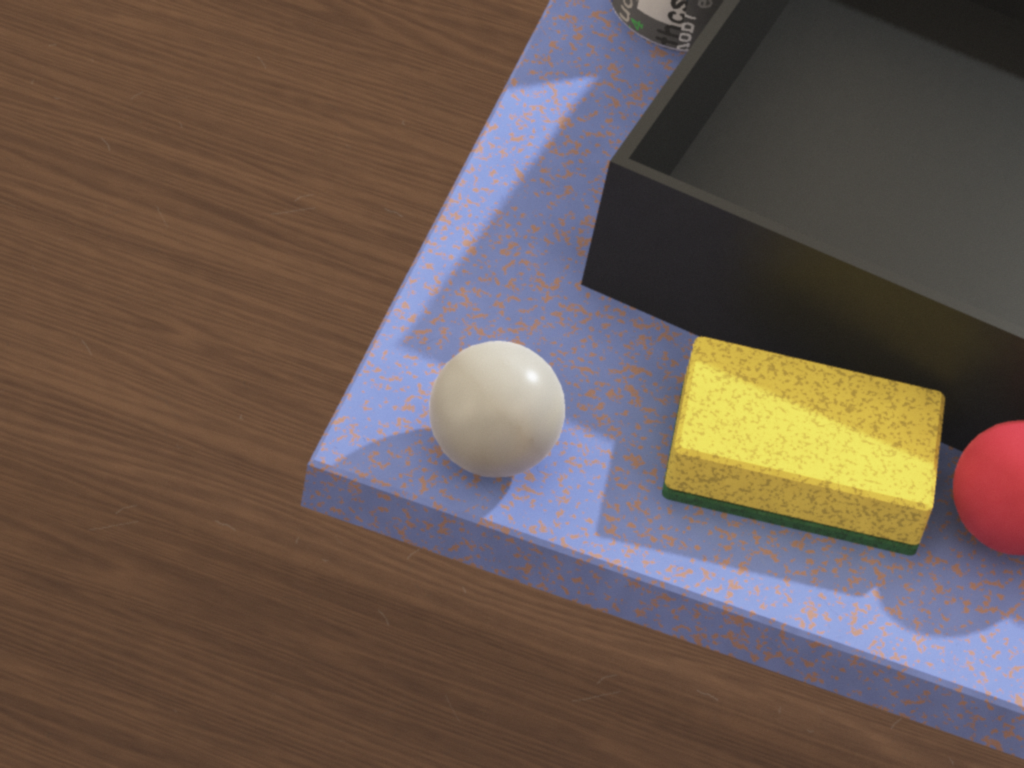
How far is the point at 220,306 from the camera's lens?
2587 millimetres

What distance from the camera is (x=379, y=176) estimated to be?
271.5 cm

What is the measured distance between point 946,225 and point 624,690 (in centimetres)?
86.4

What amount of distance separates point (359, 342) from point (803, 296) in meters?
1.14

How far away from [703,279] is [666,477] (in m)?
0.10

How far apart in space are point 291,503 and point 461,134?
43.6 centimetres

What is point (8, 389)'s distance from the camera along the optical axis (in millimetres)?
2494

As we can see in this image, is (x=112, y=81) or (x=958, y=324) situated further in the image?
(x=112, y=81)

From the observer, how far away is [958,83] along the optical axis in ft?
5.42

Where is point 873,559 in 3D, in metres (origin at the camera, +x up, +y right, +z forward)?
(-0.074, 0.152, 1.431)

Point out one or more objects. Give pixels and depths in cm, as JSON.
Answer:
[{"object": "sponge", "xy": [805, 446], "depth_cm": 142.6}]

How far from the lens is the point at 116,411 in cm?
249.5

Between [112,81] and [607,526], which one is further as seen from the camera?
[112,81]

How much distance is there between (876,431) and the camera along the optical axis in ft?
4.72

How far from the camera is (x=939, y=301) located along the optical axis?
56.55 inches

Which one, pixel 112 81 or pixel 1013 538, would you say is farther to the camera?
pixel 112 81

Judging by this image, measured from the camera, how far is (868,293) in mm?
1450

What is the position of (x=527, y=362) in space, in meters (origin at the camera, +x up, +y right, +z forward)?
(0.009, 0.006, 1.401)
